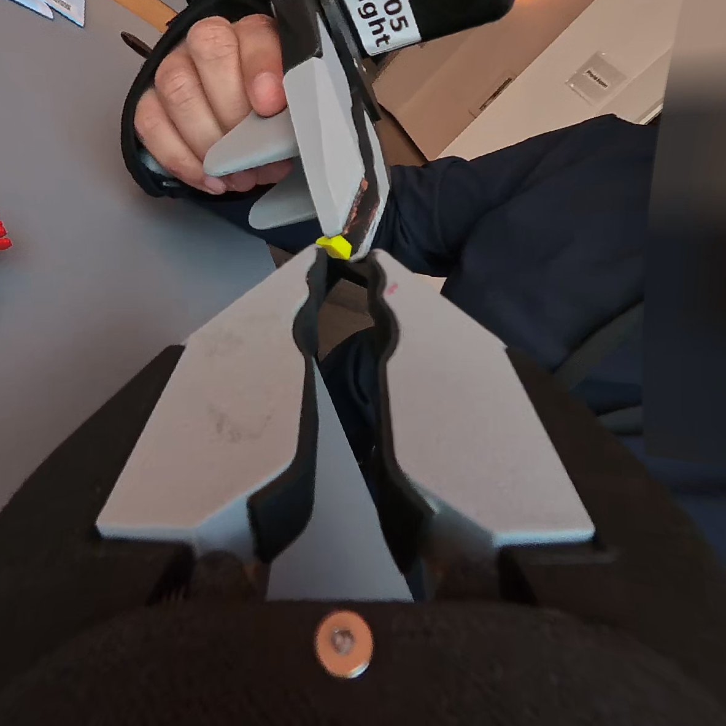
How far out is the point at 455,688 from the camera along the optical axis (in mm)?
52

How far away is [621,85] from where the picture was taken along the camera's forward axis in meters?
2.379

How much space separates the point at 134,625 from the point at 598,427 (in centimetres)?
6.9

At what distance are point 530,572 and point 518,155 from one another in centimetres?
43.1

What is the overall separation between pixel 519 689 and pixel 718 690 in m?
0.022

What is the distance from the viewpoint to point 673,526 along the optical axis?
0.069 metres

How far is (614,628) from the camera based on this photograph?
0.060m

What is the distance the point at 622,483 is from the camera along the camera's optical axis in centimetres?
7.4

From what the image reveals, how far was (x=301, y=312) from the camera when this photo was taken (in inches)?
4.06

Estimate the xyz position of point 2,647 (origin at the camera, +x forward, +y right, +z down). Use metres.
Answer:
(0.056, -0.039, 0.030)

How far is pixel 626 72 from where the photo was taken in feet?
7.761

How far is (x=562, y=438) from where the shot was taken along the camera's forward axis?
0.080 m

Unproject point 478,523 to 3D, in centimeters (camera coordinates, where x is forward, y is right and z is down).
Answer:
(6.9, 1.5, 2.0)

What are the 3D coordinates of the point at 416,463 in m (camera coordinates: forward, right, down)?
(0.076, 0.008, 0.014)

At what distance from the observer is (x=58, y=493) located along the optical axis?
0.230ft
